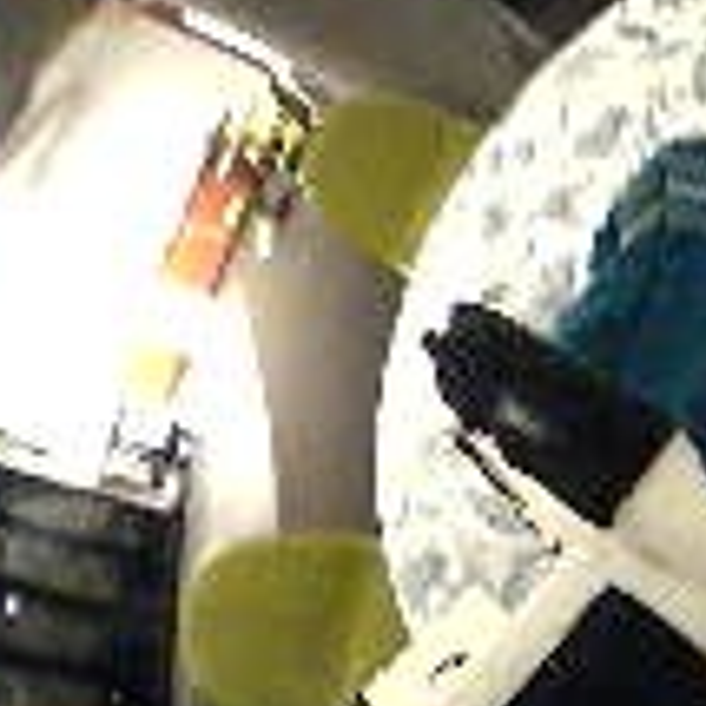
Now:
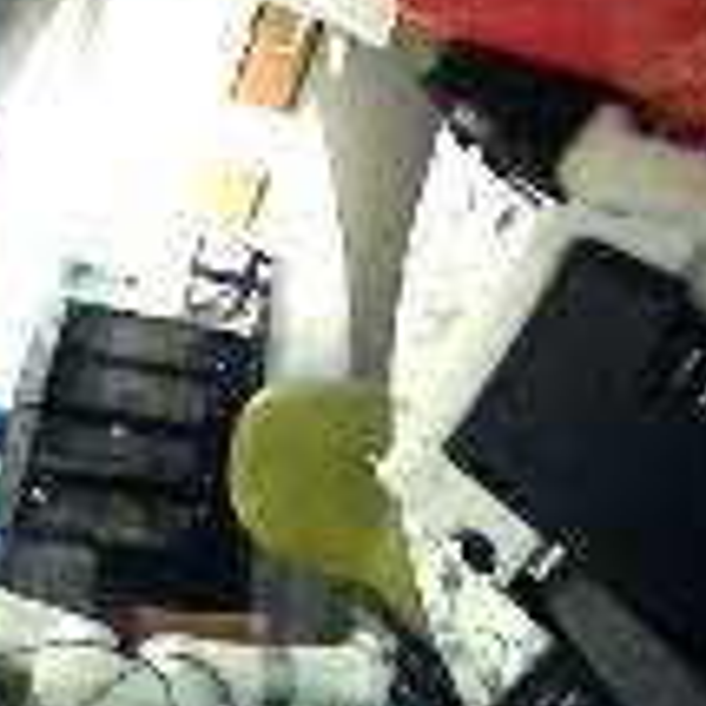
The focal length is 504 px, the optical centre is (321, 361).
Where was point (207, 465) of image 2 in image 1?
[113, 643]
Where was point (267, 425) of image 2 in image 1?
[212, 583]
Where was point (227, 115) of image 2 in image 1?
[155, 289]
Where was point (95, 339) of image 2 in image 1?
[4, 504]
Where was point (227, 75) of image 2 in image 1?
[160, 250]
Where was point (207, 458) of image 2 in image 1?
[114, 636]
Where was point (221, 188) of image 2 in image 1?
[143, 362]
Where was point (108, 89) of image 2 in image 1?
[41, 253]
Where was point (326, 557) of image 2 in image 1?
out of view
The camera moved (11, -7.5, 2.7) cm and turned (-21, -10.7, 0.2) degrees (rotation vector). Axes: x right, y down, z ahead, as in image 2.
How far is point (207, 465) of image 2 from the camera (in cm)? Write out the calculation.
Same point in image 1: (113, 643)
Lens distortion: too large to triangulate
Depth ≈ 395.0 cm
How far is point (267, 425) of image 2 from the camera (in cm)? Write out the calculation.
Same point in image 1: (212, 583)
Lens distortion: too large to triangulate
Depth ≈ 114.6 cm
